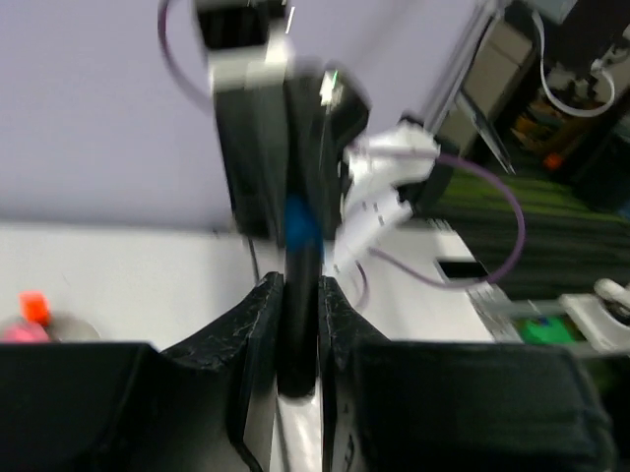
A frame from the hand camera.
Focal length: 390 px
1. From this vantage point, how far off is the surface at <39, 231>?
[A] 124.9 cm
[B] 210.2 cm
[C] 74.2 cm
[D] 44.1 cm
[C]
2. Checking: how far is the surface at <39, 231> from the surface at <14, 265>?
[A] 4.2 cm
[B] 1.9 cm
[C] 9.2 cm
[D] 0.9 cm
[C]
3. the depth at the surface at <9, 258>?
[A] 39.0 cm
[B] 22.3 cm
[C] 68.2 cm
[C]
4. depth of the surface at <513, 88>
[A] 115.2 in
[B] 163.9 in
[A]
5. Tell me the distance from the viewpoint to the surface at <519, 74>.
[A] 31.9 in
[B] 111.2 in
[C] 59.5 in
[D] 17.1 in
[B]
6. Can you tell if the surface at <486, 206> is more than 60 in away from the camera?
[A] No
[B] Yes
[B]
